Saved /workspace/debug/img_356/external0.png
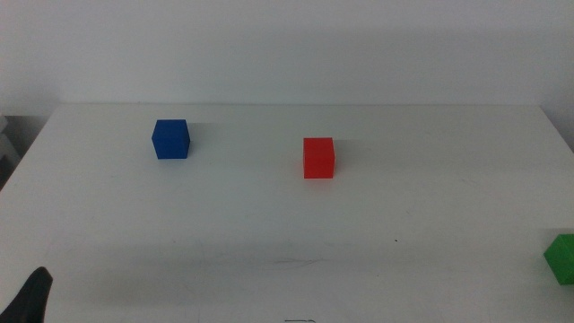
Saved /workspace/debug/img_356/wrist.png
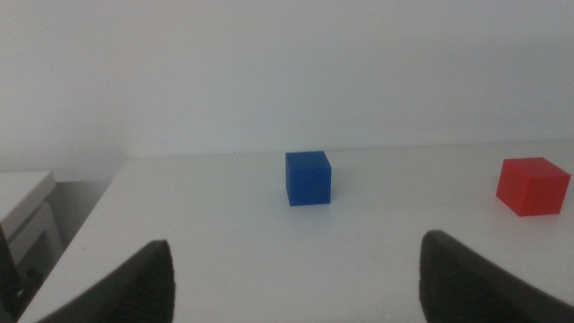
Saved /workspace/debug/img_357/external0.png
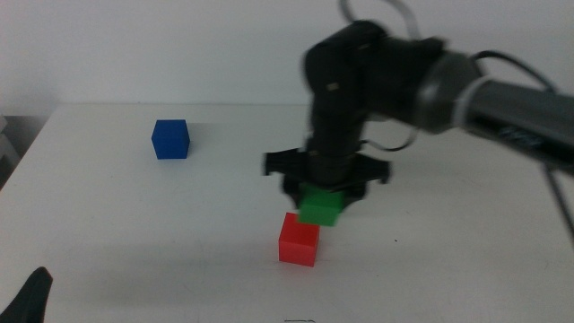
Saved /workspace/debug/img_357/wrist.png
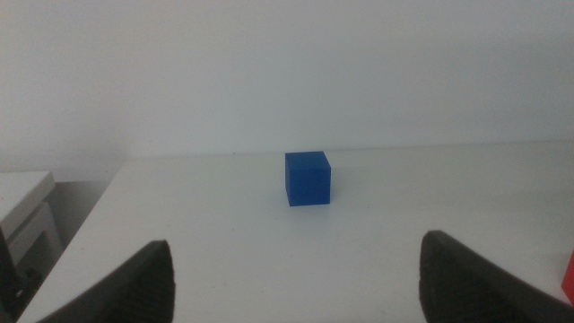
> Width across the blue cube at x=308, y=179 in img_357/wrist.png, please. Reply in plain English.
Probably around 5.4cm.
